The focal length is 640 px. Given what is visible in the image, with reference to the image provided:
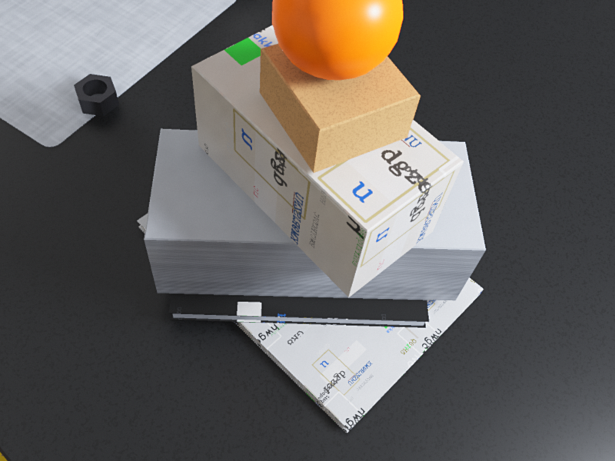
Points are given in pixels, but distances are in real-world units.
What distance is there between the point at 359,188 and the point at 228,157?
4.21 inches

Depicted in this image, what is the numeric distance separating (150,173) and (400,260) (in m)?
0.233

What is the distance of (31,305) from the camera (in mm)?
461

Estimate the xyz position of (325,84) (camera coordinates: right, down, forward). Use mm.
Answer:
(9, -74, 327)

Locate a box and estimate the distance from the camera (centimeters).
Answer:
(337, 108), 31.8 centimeters

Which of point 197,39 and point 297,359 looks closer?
point 297,359

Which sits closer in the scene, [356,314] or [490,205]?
[356,314]

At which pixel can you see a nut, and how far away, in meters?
[94,87], 0.570 meters

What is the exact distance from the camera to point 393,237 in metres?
0.359

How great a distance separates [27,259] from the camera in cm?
48.1

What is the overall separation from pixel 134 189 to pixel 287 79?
240mm

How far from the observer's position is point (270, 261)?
41.6 centimetres

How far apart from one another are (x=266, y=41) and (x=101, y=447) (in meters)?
0.276

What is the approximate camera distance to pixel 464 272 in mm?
431

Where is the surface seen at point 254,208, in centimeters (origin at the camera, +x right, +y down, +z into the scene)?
(-3.4, -1.4, 41.0)

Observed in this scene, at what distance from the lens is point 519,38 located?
26.19 inches

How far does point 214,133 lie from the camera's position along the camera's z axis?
0.401 m

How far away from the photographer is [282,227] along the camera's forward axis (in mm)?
399

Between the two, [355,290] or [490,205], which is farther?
[490,205]
